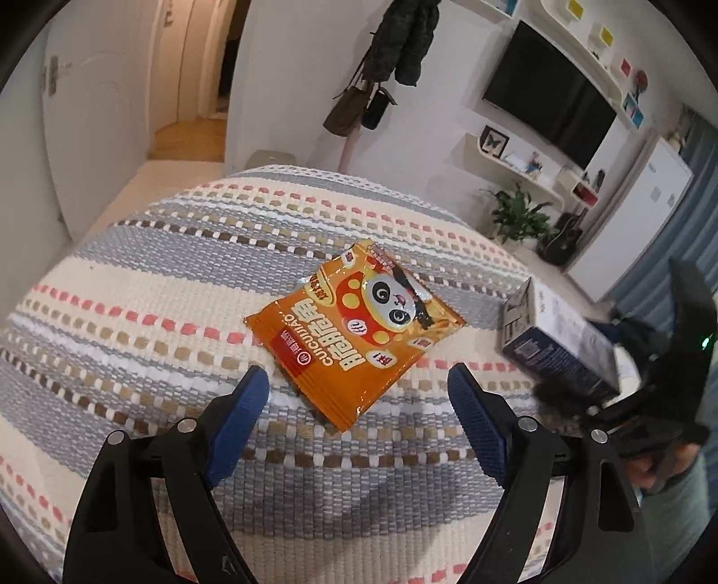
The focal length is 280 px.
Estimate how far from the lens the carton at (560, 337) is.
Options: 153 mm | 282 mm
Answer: 153 mm
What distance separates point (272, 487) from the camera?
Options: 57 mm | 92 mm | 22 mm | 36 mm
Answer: 92 mm
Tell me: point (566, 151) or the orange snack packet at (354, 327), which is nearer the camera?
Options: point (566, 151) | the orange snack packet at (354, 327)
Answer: the orange snack packet at (354, 327)
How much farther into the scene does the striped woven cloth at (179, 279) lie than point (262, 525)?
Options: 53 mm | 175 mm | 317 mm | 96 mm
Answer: 53 mm
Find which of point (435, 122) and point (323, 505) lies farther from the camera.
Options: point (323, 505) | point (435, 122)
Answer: point (435, 122)
